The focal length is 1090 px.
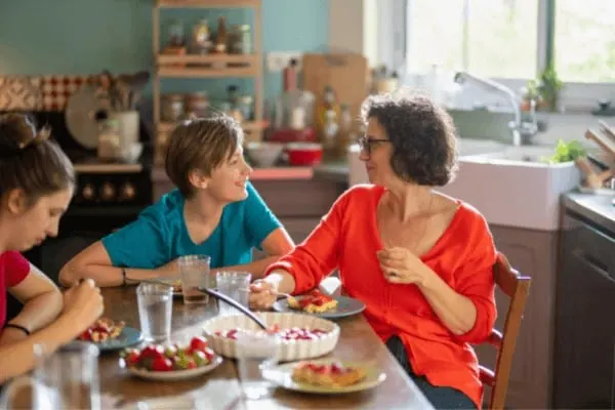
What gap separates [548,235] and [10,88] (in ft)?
7.81

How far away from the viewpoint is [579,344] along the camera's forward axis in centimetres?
354

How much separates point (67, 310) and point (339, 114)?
2.71 metres

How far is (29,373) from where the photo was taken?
199cm

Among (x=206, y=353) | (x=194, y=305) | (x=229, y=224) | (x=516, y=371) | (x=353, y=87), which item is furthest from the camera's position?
(x=353, y=87)

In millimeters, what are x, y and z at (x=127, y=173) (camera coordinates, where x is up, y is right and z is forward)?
(121, -698, 4234)

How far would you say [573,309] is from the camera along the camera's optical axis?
3570 mm

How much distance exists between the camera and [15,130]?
2.04m

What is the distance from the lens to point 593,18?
4.21m

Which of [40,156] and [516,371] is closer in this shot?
[40,156]

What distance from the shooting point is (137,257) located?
2.83m

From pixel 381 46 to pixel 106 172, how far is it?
1370 millimetres

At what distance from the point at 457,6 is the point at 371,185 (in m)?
2.04

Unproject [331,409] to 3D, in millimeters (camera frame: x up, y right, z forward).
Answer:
(-342, 40, 1825)

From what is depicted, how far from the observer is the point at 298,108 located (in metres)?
4.61

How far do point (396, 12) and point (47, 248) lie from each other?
212cm

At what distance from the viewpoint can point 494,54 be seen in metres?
4.52

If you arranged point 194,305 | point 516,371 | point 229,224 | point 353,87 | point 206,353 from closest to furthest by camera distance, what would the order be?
point 206,353
point 194,305
point 229,224
point 516,371
point 353,87

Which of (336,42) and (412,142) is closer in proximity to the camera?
(412,142)

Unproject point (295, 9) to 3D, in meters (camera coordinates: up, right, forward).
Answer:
(0.84, -0.05, 4.71)

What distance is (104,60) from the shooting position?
4688mm

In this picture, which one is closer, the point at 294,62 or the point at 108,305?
the point at 108,305

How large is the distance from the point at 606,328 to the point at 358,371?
1.64 meters
